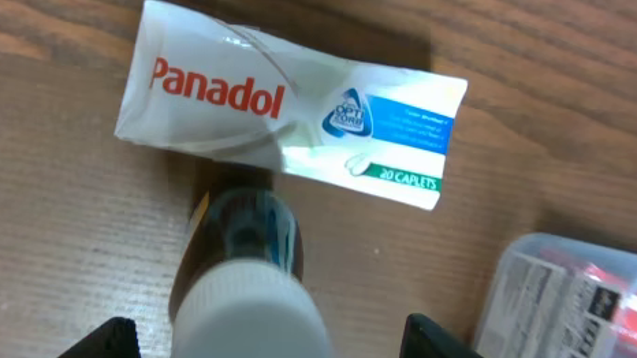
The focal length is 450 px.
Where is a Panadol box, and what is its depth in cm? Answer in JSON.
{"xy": [289, 112], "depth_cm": 15.3}
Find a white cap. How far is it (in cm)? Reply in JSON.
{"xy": [249, 336], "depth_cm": 7.8}
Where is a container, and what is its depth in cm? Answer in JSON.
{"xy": [584, 324], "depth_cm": 14.8}
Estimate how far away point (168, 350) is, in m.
0.191
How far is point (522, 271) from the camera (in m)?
0.185
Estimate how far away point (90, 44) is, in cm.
17.7
